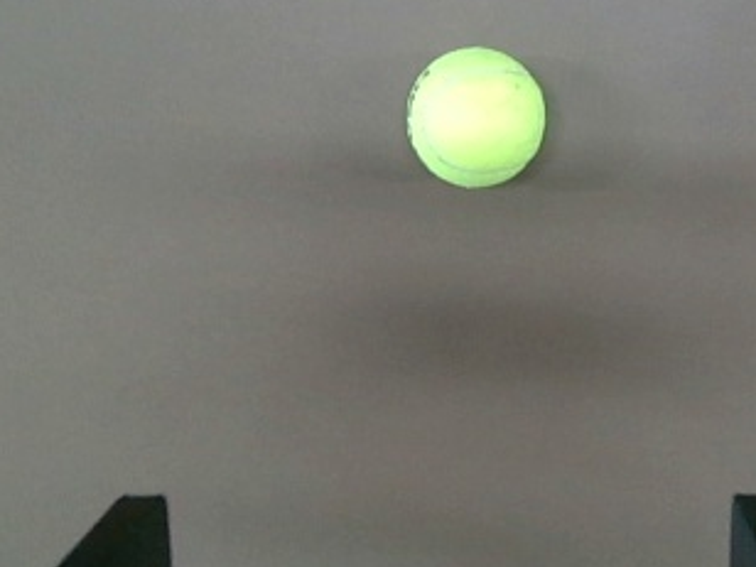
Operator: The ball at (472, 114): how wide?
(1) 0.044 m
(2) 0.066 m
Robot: 2
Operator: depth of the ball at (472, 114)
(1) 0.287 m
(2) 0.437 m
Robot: 2
